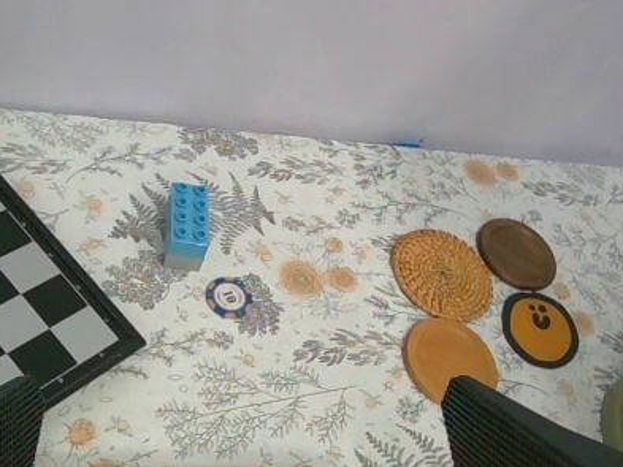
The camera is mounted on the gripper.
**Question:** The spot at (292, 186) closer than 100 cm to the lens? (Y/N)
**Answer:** Y

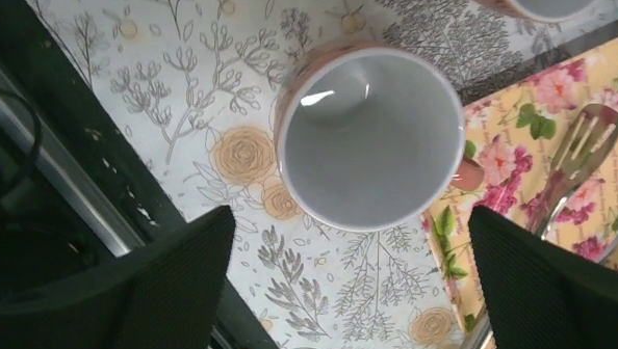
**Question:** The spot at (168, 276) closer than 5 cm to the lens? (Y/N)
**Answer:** N

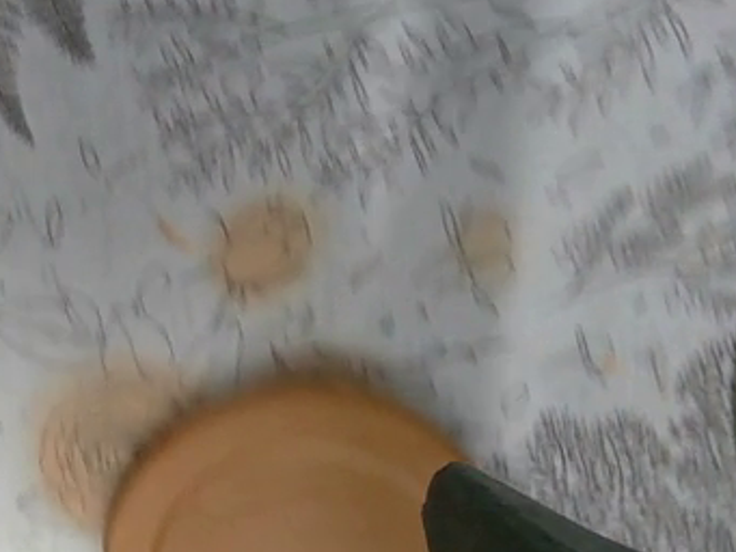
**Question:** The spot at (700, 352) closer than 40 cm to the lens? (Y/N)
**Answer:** Y

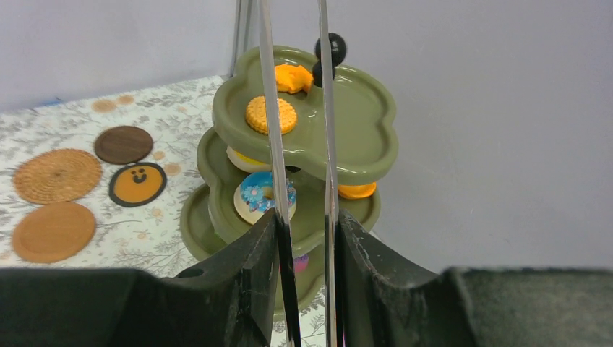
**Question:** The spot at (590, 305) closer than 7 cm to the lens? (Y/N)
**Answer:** Y

